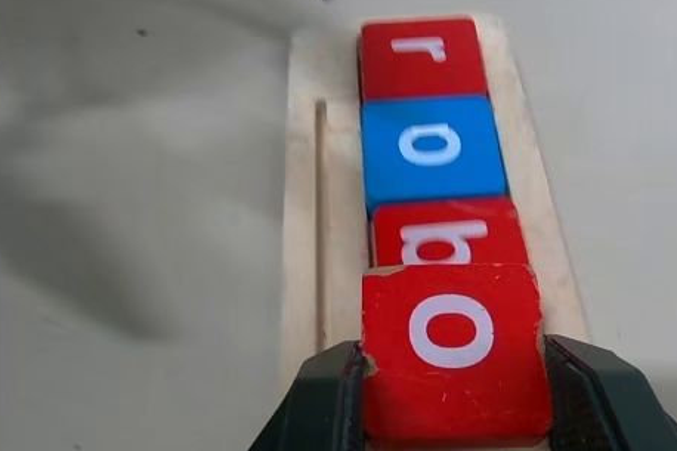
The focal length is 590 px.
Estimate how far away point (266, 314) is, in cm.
12.7
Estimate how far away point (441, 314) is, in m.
0.10
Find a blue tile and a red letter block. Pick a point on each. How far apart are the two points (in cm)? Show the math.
Blue tile: at (430, 148), depth ≈ 13.8 cm
Red letter block: at (451, 330), depth ≈ 9.7 cm
Offset across the image ≈ 4.1 cm
Depth offset = 13.8 − 9.7 = 4.1 cm
Distance = √(offset across the image² + depth offset²) = √(4.1² + 4.1²) = 5.8 cm
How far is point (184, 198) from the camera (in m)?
0.14
